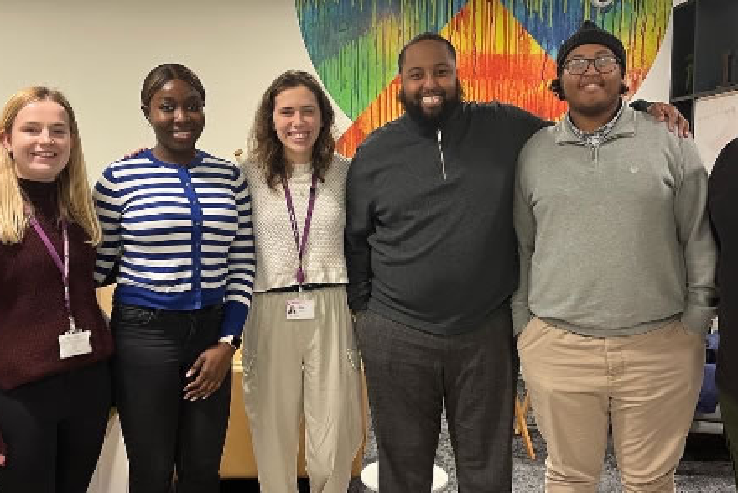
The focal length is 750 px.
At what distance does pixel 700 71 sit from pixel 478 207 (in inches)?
174

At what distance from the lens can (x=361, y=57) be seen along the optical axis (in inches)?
232

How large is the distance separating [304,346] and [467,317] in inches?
20.2

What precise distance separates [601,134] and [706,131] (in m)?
3.89

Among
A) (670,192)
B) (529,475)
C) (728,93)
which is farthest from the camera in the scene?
(728,93)

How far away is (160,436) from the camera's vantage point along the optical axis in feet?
6.64

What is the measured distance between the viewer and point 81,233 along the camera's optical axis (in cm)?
188

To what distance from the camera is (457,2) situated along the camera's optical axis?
233 inches

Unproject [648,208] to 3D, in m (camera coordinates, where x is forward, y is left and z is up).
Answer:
(2.04, -0.75, 0.10)

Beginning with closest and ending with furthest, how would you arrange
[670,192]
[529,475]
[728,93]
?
1. [670,192]
2. [529,475]
3. [728,93]

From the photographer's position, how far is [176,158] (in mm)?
2116

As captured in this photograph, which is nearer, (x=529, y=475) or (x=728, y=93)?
(x=529, y=475)

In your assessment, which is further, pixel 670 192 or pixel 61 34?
pixel 61 34

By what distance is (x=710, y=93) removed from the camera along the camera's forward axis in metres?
5.48

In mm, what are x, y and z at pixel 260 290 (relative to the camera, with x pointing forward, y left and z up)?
(2294, 335, -138)

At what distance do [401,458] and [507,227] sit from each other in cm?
78

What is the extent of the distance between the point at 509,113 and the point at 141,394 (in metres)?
1.38

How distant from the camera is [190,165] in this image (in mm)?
2124

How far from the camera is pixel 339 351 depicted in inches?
91.4

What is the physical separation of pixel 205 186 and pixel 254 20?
13.3 ft

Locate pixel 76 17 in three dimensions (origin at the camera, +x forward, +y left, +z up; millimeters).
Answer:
(5729, 2238, 1745)

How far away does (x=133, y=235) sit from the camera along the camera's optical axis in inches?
78.6

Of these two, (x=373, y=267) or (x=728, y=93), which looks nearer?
(x=373, y=267)
